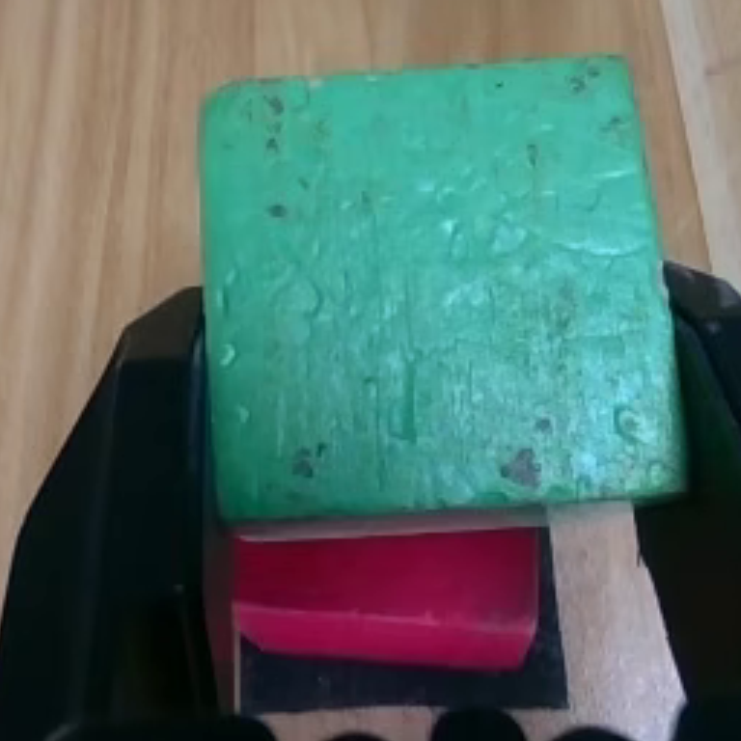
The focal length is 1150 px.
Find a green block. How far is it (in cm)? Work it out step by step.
Position in the image: (441, 334)
Edge pixels: (206, 311), (662, 279)
Apparent size = sqrt((662 - 206)^2 + (311 - 279)^2) = 457 px
True size ≈ 4.0 cm
Distance from the camera = focal length * true size / apparent size = 1150 * 4.0 / 457 = 10.1 cm
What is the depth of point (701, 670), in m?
0.094
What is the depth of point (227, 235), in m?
0.103
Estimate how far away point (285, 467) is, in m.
0.098
